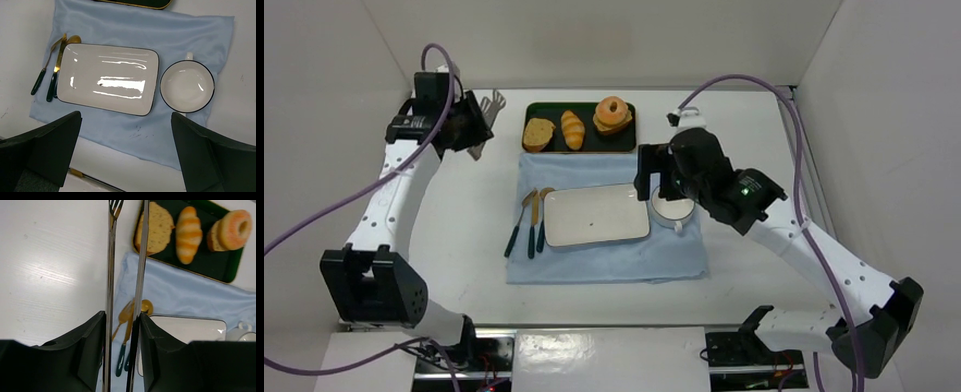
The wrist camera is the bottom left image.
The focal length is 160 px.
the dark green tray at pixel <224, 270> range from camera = 43.1 cm
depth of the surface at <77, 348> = 7.0 cm
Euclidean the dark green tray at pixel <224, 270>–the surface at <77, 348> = 47.3 cm
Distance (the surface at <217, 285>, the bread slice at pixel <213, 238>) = 12.2 cm
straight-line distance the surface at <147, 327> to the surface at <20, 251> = 31.9 cm
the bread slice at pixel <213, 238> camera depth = 38.9 cm
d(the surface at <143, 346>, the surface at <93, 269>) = 27.2 cm
